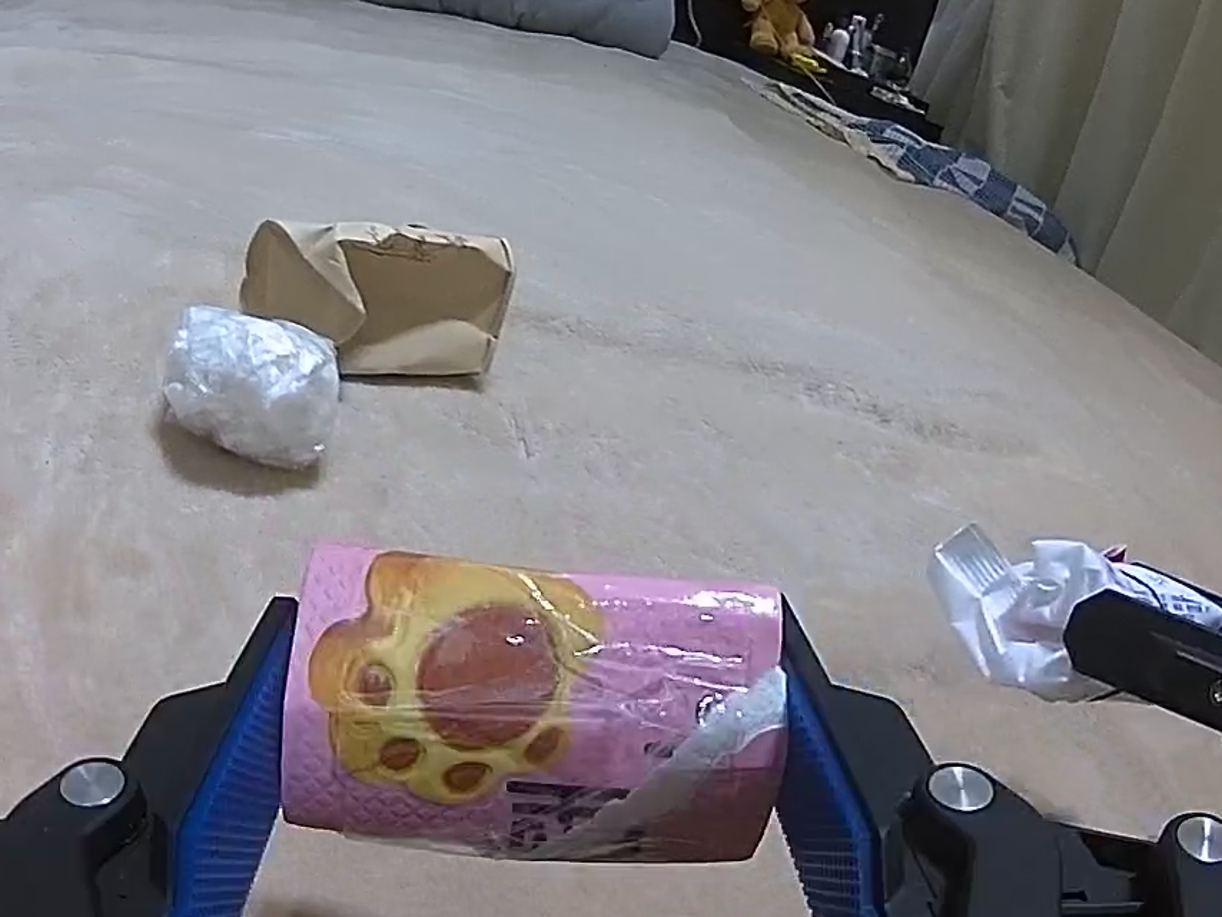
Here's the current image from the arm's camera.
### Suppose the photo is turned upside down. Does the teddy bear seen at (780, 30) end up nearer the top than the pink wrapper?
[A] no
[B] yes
A

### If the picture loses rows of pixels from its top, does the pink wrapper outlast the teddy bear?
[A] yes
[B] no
A

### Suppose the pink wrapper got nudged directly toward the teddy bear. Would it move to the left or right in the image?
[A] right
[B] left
A

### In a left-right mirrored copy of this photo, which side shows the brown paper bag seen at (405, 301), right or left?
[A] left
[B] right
B

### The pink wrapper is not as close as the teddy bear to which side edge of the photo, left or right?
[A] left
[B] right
B

